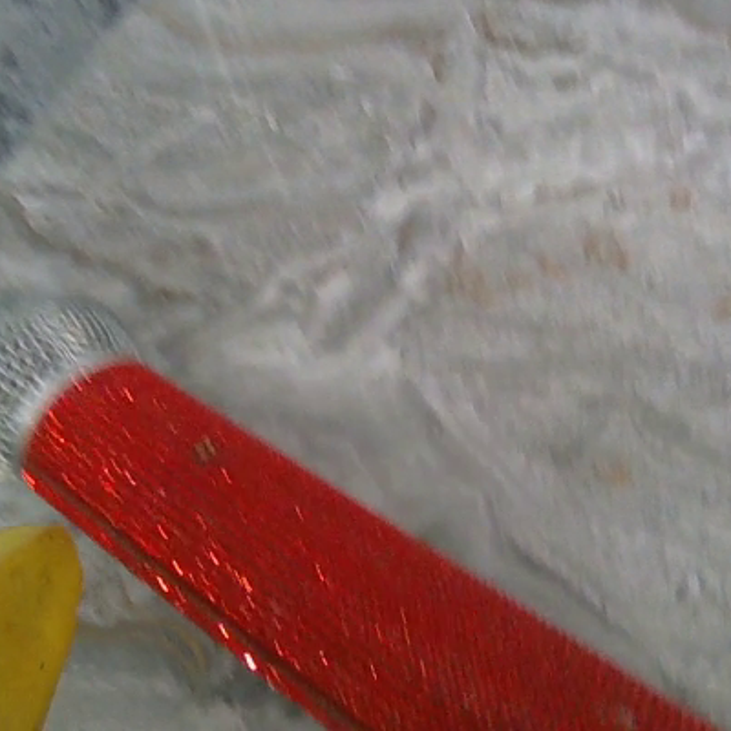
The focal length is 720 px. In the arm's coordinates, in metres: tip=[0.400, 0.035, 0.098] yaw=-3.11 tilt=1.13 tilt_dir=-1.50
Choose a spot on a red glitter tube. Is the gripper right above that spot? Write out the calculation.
Red glitter tube: at (384, 638)
Going straight down, the gripper lands at: (454, 650)
Error right in the picture ≈ -0.013 m
Error up in the picture ≈ 0.001 m
Picture right, in the arm's axes = (cos(yaw), sin(yaw)) = (cos(-3.11), sin(-3.11)) = (-1.000, -0.032)
Picture up, in the arm's axes = (-sin(yaw), cos(yaw)) = (0.032, -1.000)
Move = error right * picture right + error up * picture up = -0.013 * (-1.000, -0.032) + 0.001 * (0.032, -1.000) = (0.013, -0.001) m
Goal = tip + move = (0.400, 0.035) + (0.013, -0.001) = (0.413, 0.034) m
Distance to move = sqrt(0.013^2 + (-0.001)^2) = 0.013 m
Lined up (within 0.02 m)? 0.013 < 0.02, so yes
